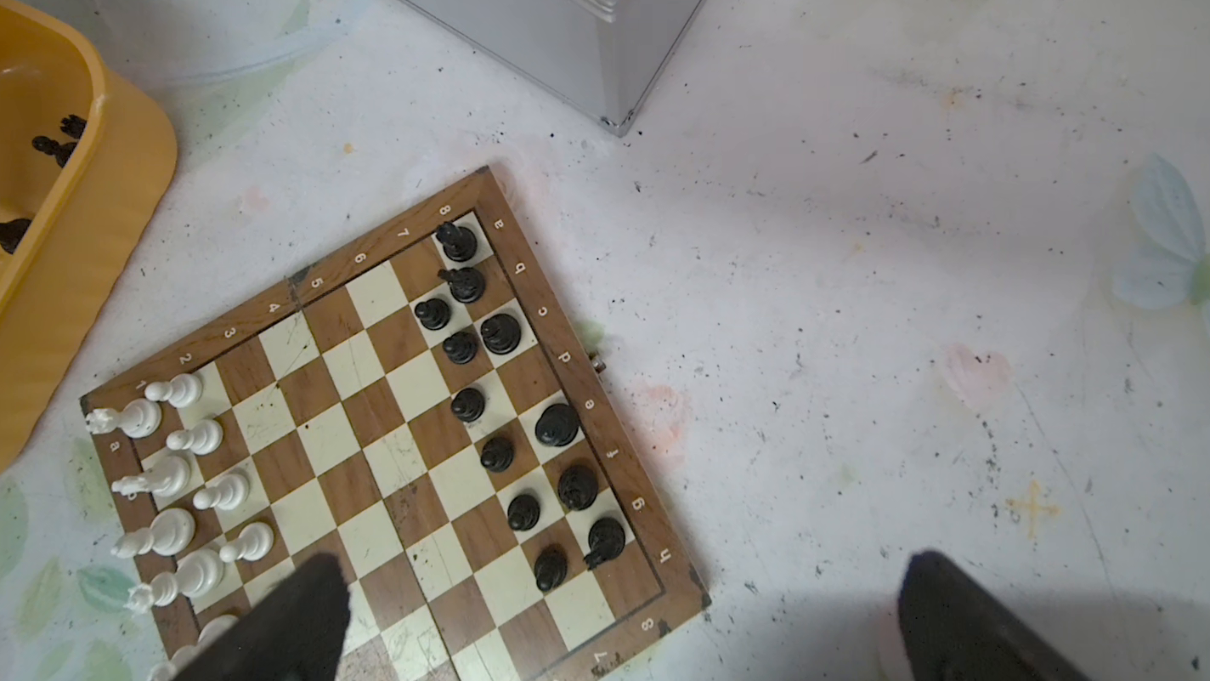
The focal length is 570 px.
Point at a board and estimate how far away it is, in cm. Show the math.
Pixel: (330, 383)
Endpoints: (159, 630), (604, 395)
Size in the image = √((604 − 159)² + (630 − 395)²) = 503 px
True size ≈ 23.9 cm
Distance from the camera = focal length × true size ÷ size in the image = 570 × 23.9 ÷ 503 = 27.1 cm
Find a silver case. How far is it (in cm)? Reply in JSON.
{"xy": [580, 35], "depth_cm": 24.8}
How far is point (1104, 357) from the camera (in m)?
0.305
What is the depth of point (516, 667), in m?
0.270
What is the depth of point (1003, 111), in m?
0.331
